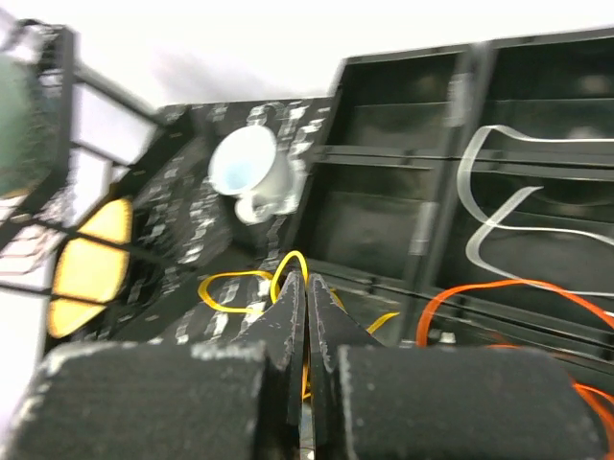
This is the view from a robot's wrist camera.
**Question:** Can you tell whether the white cup at <247, 170> is broader than 50 mm?
**Answer:** yes

**Question:** How long is the white cup at <247, 170>, as best you can tell in millimeters?
**Answer:** roughly 103 mm

